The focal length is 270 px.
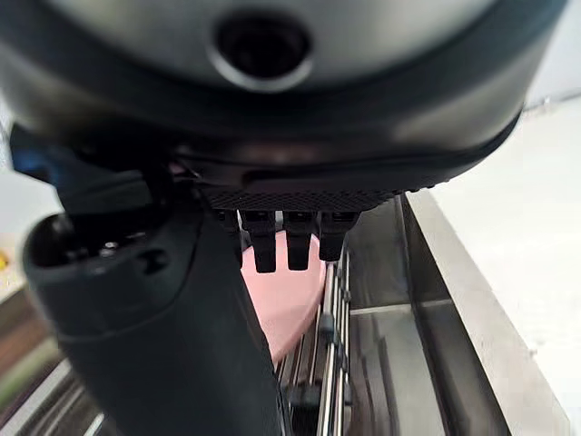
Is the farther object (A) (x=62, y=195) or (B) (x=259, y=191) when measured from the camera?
(B) (x=259, y=191)

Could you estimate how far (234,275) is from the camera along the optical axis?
70mm

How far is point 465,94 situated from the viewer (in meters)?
0.049

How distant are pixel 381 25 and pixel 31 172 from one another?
0.063m

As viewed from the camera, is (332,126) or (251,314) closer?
(332,126)

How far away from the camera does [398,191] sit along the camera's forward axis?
0.253ft

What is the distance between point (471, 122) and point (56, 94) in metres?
0.074

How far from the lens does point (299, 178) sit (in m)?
0.062

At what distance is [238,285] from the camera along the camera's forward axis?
0.071 meters

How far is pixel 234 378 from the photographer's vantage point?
6.7cm

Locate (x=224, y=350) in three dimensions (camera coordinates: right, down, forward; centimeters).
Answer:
(-1.5, 2.8, 6.4)

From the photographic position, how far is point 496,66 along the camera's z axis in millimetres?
47

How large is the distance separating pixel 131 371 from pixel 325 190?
0.057 meters

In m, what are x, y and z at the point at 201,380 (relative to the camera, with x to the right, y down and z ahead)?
(-0.019, 0.033, 0.059)

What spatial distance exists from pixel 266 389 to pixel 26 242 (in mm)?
68

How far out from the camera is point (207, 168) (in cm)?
5.7

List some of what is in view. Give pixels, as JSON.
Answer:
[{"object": "plate", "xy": [292, 299]}]
